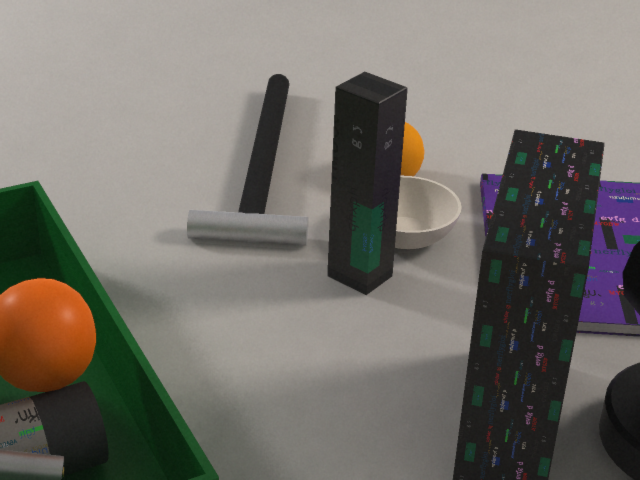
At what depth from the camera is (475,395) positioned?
0.79m

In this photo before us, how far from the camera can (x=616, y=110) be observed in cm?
135.0

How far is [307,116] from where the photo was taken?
1.31m

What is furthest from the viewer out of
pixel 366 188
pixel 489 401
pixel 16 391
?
pixel 366 188

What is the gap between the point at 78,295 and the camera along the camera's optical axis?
0.83m

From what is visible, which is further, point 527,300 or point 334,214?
point 334,214

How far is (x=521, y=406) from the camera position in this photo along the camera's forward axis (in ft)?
2.58

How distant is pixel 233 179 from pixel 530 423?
498 millimetres

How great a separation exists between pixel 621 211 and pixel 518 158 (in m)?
0.35

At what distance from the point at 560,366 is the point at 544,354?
13 millimetres

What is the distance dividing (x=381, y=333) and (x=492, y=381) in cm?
22.0

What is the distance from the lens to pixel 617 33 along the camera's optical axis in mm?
1535

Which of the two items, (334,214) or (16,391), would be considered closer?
(16,391)

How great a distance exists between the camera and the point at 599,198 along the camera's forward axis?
3.813 ft

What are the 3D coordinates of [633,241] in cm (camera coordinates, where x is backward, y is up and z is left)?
(-109.9, -0.1, -29.1)

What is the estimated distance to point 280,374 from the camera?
94.3cm

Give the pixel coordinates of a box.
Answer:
(528,307)

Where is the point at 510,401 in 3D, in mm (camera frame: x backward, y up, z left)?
(-786, -107, -127)
